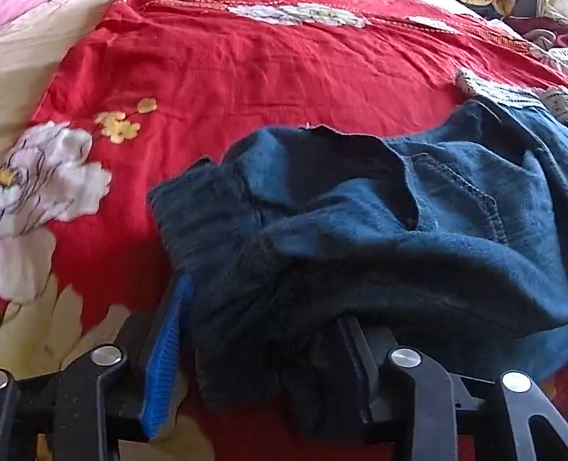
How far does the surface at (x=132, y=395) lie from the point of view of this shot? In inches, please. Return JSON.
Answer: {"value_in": 2.7}
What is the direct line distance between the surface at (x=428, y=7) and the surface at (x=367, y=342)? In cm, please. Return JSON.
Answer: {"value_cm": 78.8}
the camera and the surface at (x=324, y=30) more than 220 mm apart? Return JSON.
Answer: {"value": true}
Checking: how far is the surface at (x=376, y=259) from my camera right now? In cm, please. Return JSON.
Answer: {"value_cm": 10.9}
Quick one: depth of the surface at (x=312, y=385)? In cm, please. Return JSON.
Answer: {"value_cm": 14.4}
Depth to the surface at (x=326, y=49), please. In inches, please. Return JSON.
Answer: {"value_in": 15.1}
